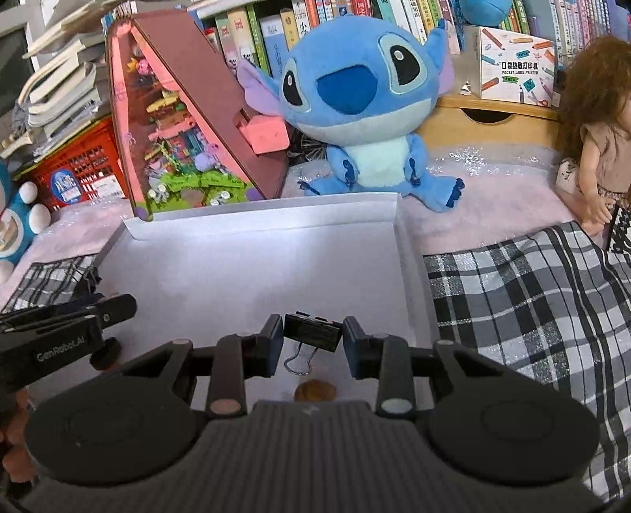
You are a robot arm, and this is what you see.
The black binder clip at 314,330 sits 14 centimetres from the camera.
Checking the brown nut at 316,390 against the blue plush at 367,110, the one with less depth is the brown nut.
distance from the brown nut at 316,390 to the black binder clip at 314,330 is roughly 4 centimetres
